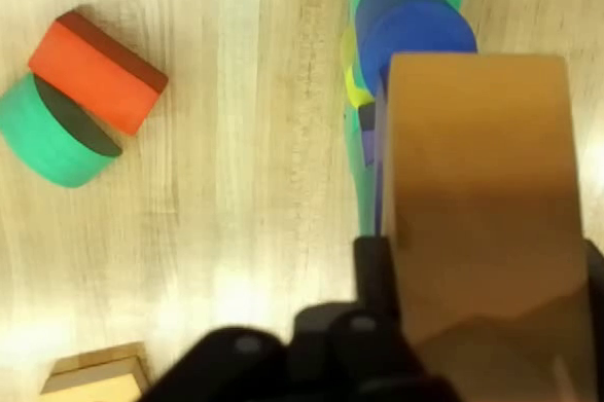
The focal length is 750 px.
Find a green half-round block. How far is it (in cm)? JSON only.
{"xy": [56, 137], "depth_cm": 47.8}
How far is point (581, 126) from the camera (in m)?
0.542
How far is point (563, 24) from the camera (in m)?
0.509
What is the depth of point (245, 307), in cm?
58.6
